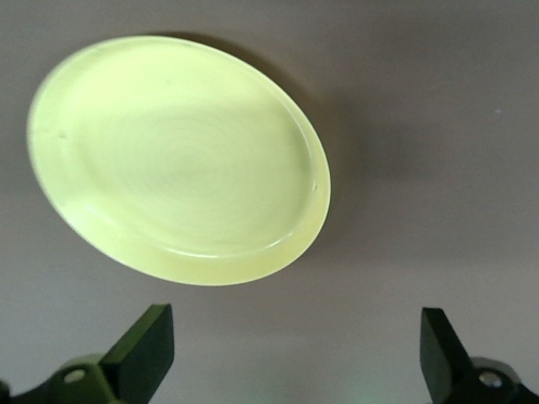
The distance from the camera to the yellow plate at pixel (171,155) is 27.6 centimeters.
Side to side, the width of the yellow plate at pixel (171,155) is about 19.1 centimeters.
